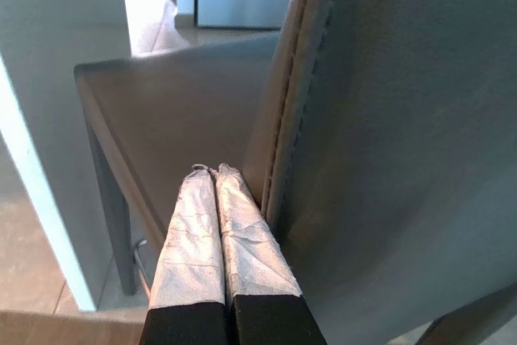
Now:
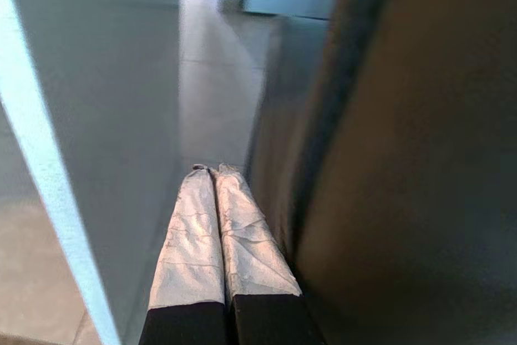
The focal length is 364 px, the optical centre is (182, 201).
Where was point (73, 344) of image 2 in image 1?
[54, 311]
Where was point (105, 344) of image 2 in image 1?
[82, 308]
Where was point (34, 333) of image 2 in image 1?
[19, 306]
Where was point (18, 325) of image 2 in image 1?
[4, 301]
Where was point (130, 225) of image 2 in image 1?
[95, 201]
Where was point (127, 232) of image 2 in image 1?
[93, 206]
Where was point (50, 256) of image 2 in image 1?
[30, 244]
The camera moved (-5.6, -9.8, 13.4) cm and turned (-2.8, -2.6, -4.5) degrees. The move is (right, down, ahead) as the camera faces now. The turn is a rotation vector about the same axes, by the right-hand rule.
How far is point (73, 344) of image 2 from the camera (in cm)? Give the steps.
In image 1: (54, 311)
Lens distortion: small
With the camera's turn undone = (54, 311) rotated by (2.8, 2.6, 4.5) degrees = (66, 281)
Parallax in y = 281 − 344 = -63 px
Pixels from centre = 281 − 201 = 80 px
Depth = (focal length × move down − pixels from centre × move ahead) ÷ parallax = (364 × (-9.8) − 80 × 13.4) ÷ (-63) = (-3567.2 − 1072) ÷ (-63) = -4639.2 ÷ (-63) = 73.6 cm
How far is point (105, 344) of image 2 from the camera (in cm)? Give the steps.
In image 1: (82, 308)
Lens distortion: small
With the camera's turn undone = (82, 308) rotated by (2.8, 2.6, 4.5) degrees = (94, 281)
Parallax in y = 281 − 344 = -63 px
Pixels from centre = 281 − 201 = 80 px
Depth = (focal length × move down − pixels from centre × move ahead) ÷ parallax = (364 × (-9.8) − 80 × 13.4) ÷ (-63) = (-3567.2 − 1072) ÷ (-63) = -4639.2 ÷ (-63) = 73.6 cm
